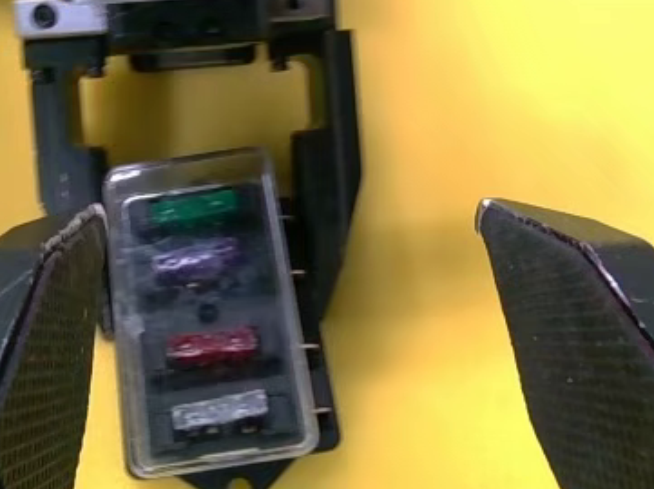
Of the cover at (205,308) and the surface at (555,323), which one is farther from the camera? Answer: cover at (205,308)
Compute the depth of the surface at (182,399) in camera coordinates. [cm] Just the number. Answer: 14.2
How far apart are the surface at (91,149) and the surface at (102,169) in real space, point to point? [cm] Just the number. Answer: 0.6
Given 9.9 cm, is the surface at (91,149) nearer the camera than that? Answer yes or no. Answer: no
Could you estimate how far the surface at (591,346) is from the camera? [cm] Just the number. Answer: 8.0
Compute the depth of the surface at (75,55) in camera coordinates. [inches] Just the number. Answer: 6.1
